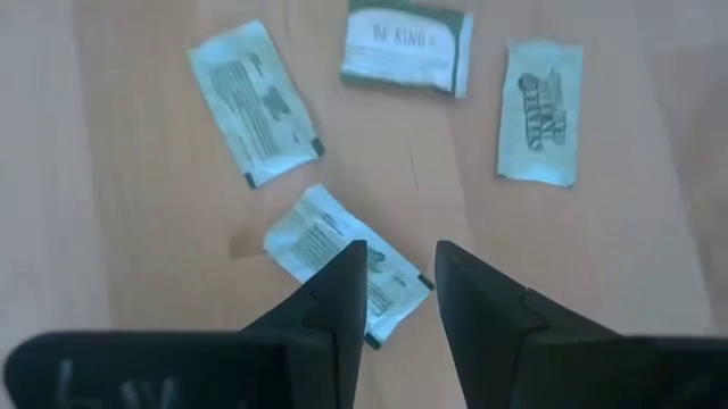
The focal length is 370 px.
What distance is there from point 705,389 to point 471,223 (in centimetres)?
11.3

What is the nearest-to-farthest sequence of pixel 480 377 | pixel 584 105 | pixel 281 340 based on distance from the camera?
pixel 281 340 < pixel 480 377 < pixel 584 105

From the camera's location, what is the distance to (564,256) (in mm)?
150

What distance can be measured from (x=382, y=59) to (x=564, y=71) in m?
0.08

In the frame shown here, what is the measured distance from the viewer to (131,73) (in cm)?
14.6

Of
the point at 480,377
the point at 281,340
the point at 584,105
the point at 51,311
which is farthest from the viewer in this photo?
the point at 584,105

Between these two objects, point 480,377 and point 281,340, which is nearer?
point 281,340

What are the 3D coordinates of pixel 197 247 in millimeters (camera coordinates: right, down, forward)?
(-63, 17, 141)

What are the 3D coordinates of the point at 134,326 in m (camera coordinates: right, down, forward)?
(-0.085, 0.046, 0.137)

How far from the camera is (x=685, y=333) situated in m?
0.15

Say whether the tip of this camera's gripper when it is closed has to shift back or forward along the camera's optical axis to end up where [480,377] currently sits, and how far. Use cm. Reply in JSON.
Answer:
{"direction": "back", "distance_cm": 3.5}

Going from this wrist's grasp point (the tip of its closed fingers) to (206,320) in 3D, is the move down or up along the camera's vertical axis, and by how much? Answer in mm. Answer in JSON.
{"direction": "down", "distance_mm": 26}

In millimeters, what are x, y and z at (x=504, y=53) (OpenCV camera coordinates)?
(60, -63, 156)

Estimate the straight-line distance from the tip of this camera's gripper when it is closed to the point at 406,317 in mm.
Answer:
43

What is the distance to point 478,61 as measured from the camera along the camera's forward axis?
6.10 inches

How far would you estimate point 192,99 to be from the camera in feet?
0.48

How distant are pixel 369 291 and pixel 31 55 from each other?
16.1 cm

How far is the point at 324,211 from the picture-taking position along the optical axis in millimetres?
143

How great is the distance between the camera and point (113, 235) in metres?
0.14

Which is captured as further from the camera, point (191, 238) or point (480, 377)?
point (191, 238)

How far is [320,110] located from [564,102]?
10.3cm

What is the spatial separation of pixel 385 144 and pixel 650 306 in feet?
0.42

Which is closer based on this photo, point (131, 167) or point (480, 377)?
point (480, 377)

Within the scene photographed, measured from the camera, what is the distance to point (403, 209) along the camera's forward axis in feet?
0.48

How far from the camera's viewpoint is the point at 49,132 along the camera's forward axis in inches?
5.58

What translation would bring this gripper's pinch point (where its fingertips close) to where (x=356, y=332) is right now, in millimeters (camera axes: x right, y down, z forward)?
(-12, 10, -28)

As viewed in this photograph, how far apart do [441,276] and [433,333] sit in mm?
56
